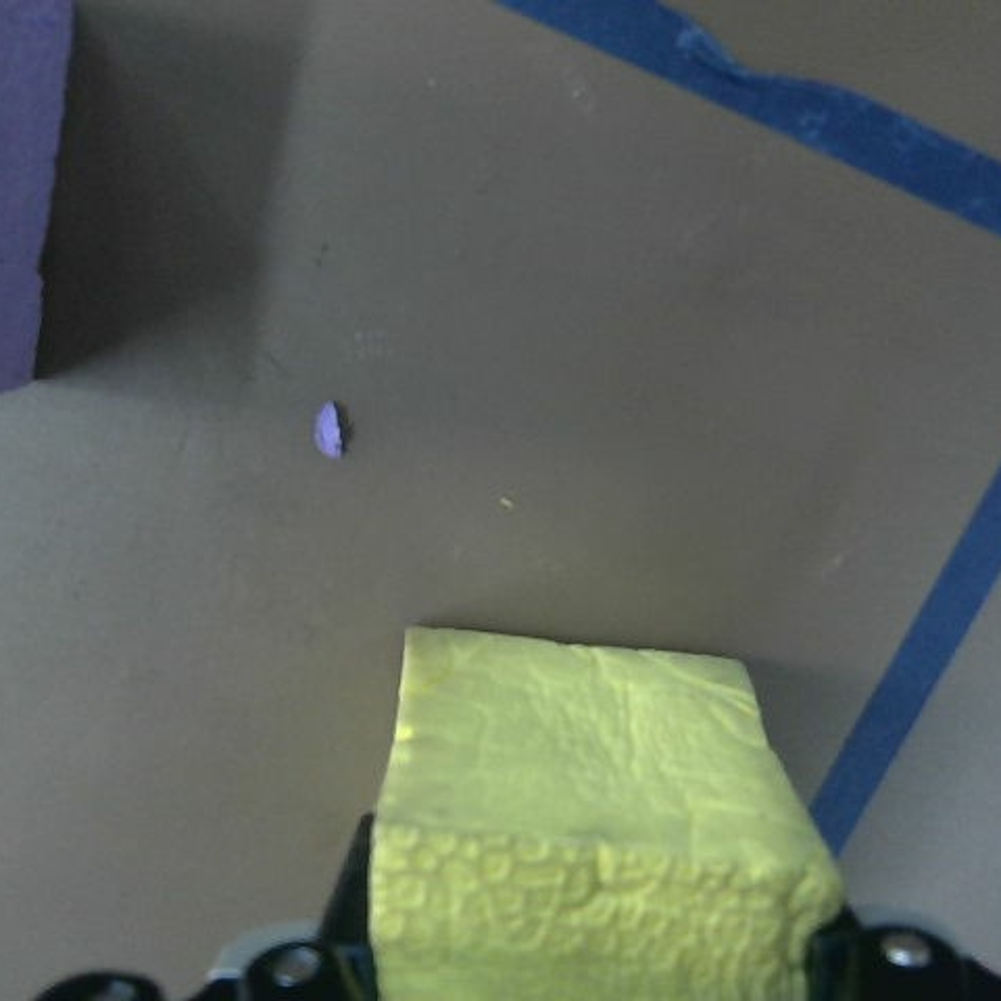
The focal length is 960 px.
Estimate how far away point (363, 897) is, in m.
0.124
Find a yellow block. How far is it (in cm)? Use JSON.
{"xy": [597, 835], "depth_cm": 12.0}
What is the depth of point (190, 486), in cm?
16.3
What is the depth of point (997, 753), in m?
0.181
